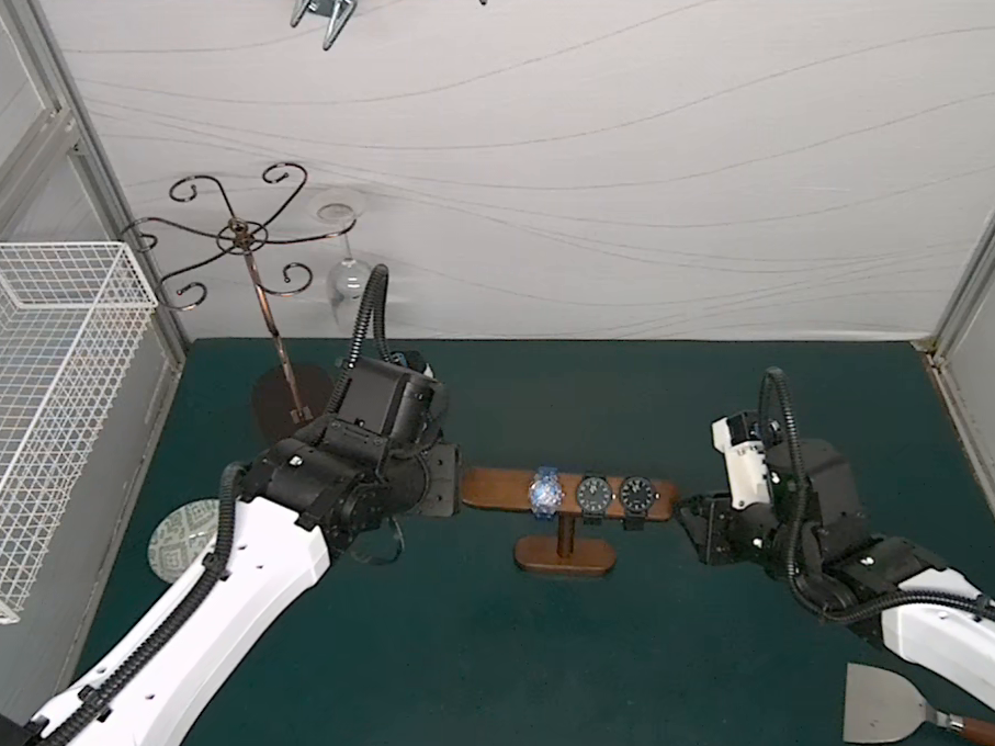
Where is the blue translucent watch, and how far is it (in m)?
(545, 494), 0.871 m
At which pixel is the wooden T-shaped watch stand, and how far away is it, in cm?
(483, 487), 88.8 cm
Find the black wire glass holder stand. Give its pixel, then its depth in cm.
(296, 403), 111.3 cm
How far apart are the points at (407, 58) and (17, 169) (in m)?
0.437
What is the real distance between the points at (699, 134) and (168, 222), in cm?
64.2
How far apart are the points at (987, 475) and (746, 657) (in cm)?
50.3
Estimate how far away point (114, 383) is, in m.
0.752
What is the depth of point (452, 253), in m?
1.167
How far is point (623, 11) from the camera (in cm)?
87.3
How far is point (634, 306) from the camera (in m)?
1.222
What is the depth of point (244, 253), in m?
0.910
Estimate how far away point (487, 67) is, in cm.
92.3
